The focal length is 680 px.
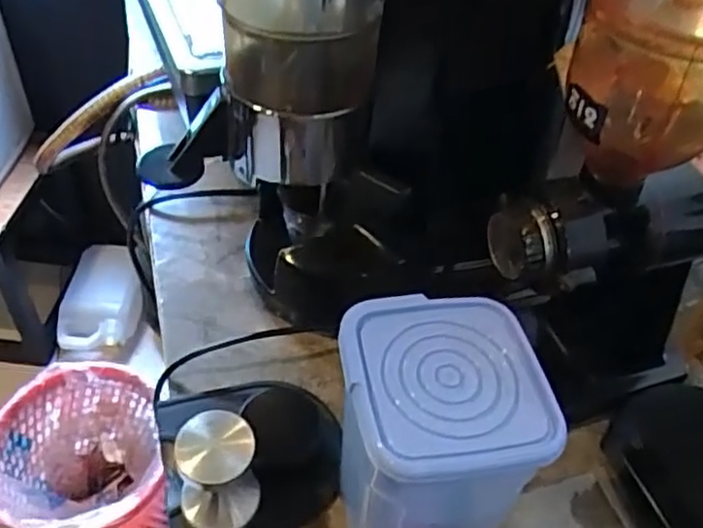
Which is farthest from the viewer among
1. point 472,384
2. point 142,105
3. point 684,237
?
point 142,105

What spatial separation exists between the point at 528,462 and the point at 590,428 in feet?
0.840

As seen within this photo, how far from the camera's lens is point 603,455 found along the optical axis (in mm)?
556

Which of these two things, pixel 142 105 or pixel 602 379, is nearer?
pixel 602 379

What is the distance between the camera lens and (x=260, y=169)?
511 mm

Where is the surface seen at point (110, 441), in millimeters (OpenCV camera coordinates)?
(-488, 355, 1369)

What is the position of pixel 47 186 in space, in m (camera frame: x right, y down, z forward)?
(-0.758, -0.192, 1.641)

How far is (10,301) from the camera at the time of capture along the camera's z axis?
165.1 centimetres

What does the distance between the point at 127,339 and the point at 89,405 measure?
396 mm

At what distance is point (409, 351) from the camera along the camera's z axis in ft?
1.262

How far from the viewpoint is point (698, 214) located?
1.642ft

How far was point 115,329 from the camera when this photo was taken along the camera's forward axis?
168.6 cm

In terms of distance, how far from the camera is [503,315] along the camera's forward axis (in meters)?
0.407

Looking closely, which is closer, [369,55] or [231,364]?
[369,55]

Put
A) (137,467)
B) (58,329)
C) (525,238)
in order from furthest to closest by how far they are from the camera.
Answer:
(58,329) > (137,467) > (525,238)

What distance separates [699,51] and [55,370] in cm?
120.0

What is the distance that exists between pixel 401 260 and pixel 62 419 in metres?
1.016

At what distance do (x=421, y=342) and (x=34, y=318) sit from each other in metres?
1.520

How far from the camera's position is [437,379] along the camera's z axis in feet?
1.225

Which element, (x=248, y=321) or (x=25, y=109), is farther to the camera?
(x=25, y=109)

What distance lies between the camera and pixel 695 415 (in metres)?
0.578

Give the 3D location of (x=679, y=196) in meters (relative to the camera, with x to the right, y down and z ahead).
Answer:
(0.237, -0.050, 0.501)

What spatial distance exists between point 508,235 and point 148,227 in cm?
40.3
